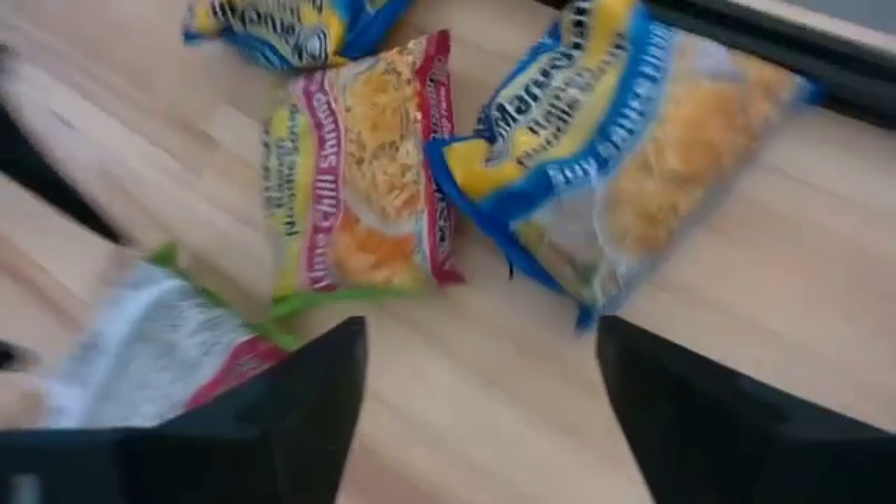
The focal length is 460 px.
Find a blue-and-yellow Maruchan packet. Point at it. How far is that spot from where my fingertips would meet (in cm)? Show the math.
Where the fingertips would meet: pixel (487, 333), depth: about 10.9 cm
Blue-and-yellow Maruchan packet: pixel (630, 112), depth: about 18.3 cm
Ahead = object depth - fingertip depth = 18.3 - 10.9 = 7.4 cm
Right of the fingertips: about 6.6 cm
Down from the fingertips: about -7.7 cm
Straight-line distance = sqrt(ahead^2 + right^2 + down^2) = sqrt(7.4^2 + 6.6^2 + (-7.7)^2) = 12.6 cm
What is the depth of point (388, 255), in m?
0.21
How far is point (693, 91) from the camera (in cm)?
18.0
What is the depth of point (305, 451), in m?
0.07
